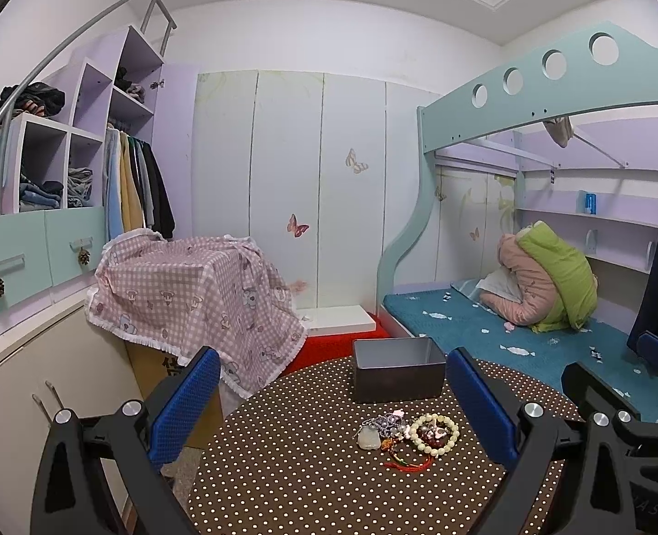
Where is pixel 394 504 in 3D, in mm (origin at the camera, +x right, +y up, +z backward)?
(68, -251, -213)

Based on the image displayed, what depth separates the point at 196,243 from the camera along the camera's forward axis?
117.7 cm

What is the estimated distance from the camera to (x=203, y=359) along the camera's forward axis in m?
0.099

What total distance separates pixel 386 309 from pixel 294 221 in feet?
2.451

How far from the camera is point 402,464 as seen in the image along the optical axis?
27.1 centimetres

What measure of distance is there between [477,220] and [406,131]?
2.610 feet

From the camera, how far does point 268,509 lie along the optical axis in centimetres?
20.7

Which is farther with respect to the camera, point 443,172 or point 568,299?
point 443,172

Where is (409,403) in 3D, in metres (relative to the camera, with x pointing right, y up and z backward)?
(0.126, -0.212, -0.391)

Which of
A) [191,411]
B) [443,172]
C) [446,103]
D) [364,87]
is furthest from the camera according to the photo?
[443,172]

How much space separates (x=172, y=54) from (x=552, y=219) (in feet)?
8.907

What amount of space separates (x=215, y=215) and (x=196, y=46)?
115.0 centimetres

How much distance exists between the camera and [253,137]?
1451 millimetres

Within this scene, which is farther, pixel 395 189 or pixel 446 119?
pixel 395 189

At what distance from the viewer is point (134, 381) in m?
0.871

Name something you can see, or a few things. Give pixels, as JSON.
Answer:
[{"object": "round dotted table", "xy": [315, 516]}]

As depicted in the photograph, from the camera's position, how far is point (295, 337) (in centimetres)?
136.3

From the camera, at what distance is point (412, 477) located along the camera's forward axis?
0.814ft
